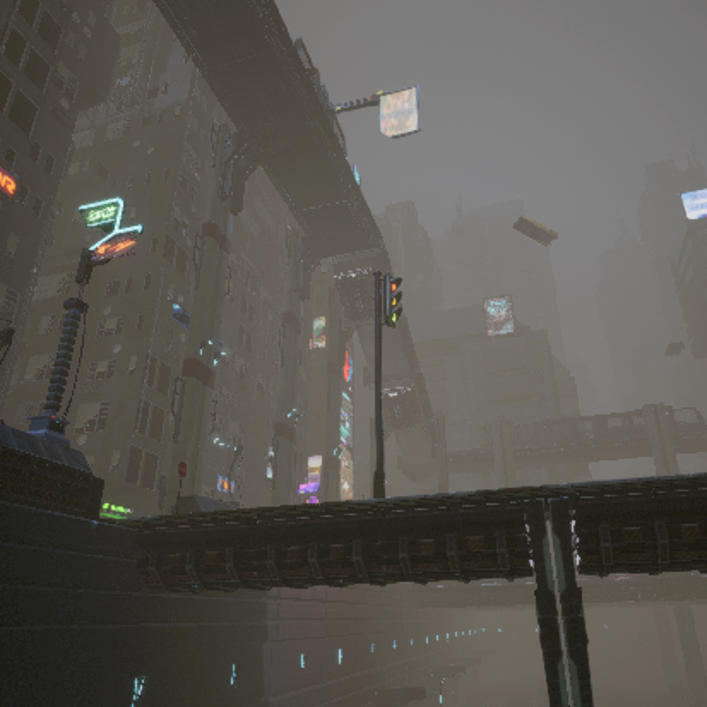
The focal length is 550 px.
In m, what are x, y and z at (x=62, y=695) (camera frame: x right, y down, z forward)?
(-7.59, 9.05, 14.38)

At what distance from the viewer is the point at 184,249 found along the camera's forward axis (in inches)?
1601

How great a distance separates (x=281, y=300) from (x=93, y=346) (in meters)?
24.7

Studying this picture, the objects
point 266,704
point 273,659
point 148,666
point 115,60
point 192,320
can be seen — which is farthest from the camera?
point 115,60

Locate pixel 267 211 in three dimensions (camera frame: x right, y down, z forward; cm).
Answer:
(-853, -1444, 5910)

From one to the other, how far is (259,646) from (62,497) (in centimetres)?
1218

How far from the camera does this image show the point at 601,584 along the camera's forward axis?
1646 inches

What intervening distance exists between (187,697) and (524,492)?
14.2 metres

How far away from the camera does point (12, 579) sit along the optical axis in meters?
13.6

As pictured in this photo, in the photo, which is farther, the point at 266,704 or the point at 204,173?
the point at 204,173

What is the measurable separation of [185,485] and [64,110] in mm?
23097

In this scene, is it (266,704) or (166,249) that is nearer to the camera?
(266,704)

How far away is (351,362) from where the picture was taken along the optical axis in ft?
245

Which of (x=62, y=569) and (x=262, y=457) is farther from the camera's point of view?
(x=262, y=457)

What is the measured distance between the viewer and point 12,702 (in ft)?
43.2

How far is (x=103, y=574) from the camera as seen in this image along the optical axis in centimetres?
1610

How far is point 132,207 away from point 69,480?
1152 inches

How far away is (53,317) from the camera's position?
120ft

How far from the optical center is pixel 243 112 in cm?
3569

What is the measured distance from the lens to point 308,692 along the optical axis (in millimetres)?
26722

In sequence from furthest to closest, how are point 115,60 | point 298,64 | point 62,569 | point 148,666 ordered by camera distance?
point 115,60
point 298,64
point 148,666
point 62,569

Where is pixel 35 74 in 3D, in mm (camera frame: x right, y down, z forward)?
(-16147, -14148, 30926)

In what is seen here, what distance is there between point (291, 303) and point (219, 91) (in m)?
15.0
